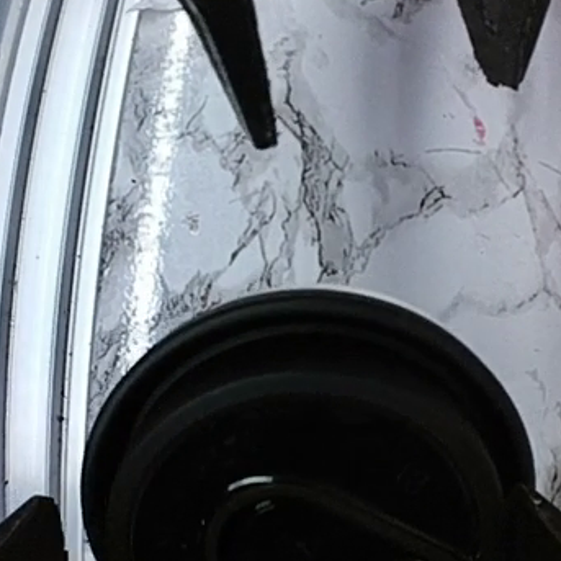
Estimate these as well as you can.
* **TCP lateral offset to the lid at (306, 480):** 0.4 centimeters right.
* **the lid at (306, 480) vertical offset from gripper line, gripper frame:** 1.6 centimeters up.
